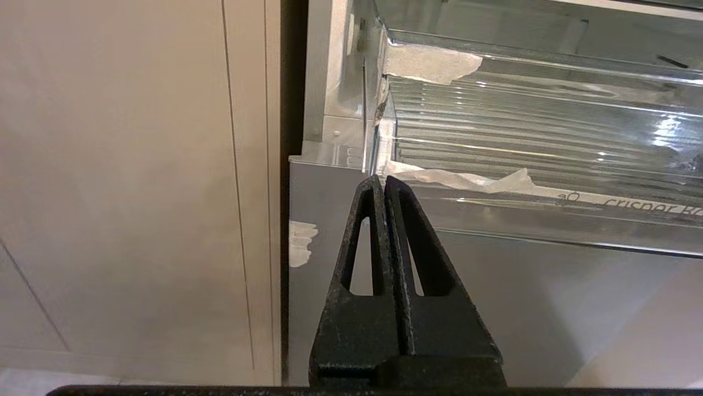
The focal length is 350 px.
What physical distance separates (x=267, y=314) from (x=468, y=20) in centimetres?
67.4

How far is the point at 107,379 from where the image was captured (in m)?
0.92

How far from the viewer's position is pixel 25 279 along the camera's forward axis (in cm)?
73.8

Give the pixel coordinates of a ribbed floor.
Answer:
[522, 137]

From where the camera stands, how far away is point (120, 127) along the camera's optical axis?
534 mm

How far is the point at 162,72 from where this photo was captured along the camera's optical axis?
48.5 centimetres

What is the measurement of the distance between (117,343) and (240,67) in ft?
2.55

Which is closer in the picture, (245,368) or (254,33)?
(254,33)

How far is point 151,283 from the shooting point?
733 millimetres

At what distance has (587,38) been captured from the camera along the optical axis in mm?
459

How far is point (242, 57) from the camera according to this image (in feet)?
1.55

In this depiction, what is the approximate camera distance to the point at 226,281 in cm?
72.4

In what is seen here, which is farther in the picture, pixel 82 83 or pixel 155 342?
pixel 155 342

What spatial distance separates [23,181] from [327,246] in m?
0.53

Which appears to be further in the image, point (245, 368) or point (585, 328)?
point (245, 368)

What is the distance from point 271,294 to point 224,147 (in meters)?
0.34

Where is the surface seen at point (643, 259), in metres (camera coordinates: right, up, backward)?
(0.459, -0.095, -0.555)

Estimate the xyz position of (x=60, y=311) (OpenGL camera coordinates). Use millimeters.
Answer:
(-657, -251, -794)
